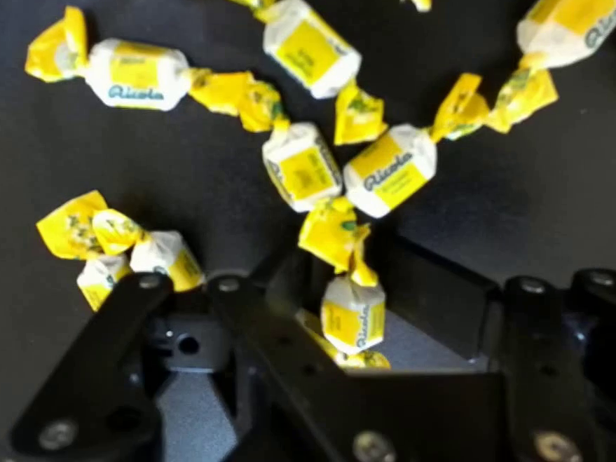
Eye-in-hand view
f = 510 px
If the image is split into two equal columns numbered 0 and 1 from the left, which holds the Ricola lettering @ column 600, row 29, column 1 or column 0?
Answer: column 1
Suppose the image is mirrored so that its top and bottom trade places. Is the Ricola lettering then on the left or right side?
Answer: right
